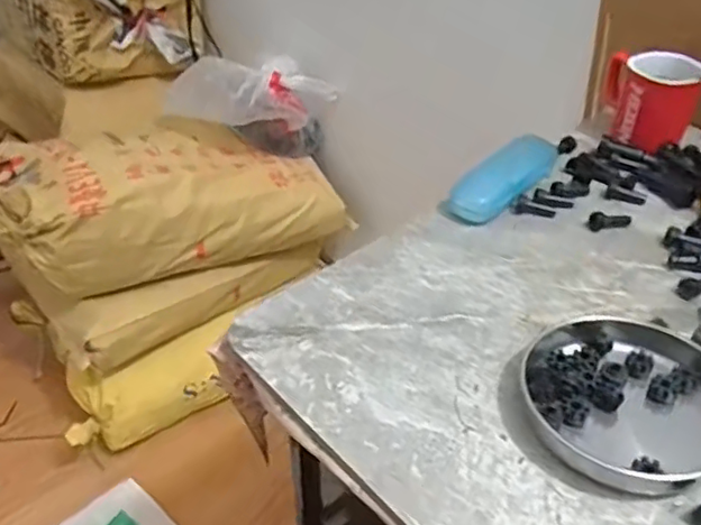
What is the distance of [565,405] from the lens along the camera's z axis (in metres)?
0.47

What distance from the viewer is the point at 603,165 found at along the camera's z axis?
721 mm

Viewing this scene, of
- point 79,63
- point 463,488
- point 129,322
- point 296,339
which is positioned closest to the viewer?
point 463,488

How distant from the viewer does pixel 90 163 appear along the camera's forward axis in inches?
45.06

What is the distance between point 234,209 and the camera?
123.7 cm

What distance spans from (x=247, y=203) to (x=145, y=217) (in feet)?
0.64

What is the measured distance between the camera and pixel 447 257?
2.011 feet

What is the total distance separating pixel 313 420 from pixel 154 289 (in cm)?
85.6

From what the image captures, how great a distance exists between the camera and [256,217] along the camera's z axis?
127.2cm

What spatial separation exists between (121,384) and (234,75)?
25.44 inches

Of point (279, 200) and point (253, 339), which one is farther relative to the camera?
point (279, 200)

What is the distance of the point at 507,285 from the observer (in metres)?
0.58

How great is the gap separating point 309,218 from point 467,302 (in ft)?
2.63

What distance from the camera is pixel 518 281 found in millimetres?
588

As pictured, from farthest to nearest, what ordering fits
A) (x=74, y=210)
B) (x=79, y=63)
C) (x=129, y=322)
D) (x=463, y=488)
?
(x=79, y=63), (x=129, y=322), (x=74, y=210), (x=463, y=488)

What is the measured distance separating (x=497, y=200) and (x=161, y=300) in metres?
0.80

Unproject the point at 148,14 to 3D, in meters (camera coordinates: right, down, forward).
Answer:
(-0.460, -0.567, 1.474)

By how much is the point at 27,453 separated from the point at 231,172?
74.8 cm

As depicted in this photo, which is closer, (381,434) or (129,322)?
(381,434)

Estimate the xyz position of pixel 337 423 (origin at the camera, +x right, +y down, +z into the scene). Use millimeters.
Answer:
(-9, 115, 467)

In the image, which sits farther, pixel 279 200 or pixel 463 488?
pixel 279 200

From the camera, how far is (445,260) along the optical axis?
1.998 feet

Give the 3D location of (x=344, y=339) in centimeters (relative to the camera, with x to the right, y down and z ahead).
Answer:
(-0.5, 6.2, 53.0)
